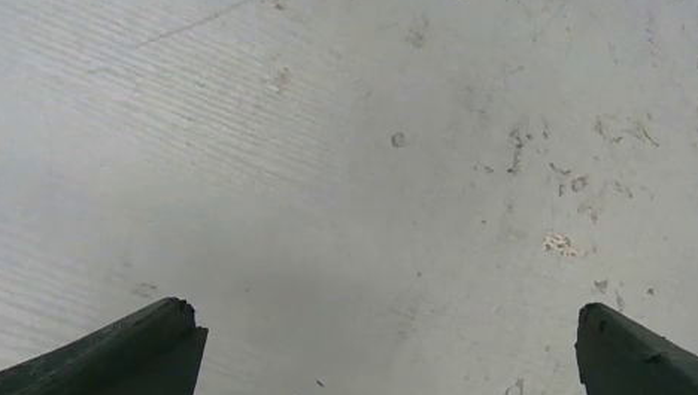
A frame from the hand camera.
Of pixel (11, 70) and pixel (637, 155), the camera is farther from pixel (637, 155).
The camera is separated from pixel (463, 358) by 31 centimeters.
Along the camera's viewing axis, pixel (176, 63) is 27 centimeters out.
The camera sees pixel (327, 373) at a depth of 29 centimeters.
